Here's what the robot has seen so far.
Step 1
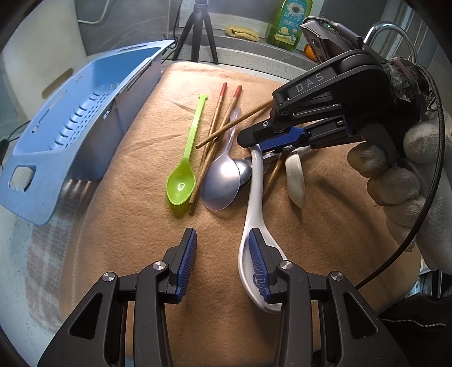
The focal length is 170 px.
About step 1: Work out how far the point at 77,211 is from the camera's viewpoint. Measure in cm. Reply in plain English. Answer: The camera is 14.3 centimetres from the point at 77,211.
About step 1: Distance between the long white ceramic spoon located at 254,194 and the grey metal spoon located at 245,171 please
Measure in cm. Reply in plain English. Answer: Estimated: 2.6 centimetres.
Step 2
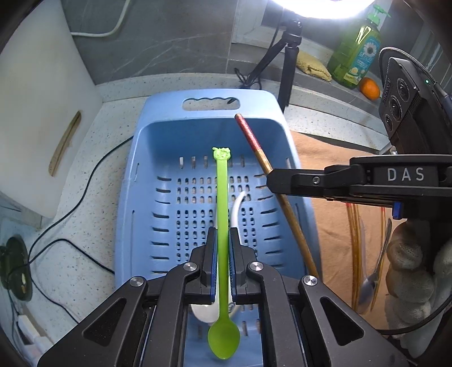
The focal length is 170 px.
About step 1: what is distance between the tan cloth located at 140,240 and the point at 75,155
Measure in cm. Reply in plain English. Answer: About 8.6 centimetres.
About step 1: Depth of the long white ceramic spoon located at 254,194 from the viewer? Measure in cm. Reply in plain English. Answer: Its depth is about 14.6 centimetres.
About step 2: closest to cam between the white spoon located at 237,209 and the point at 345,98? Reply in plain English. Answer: Pretty sure it's the white spoon located at 237,209.
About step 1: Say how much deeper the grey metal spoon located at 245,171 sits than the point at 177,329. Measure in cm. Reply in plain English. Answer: 6.4 centimetres farther.
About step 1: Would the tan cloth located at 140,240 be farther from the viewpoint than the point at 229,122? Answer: No.
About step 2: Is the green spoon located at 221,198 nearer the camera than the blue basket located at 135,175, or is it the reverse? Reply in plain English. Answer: The nearer one is the green spoon.
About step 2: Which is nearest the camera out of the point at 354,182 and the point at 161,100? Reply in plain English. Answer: The nearer one is the point at 354,182.
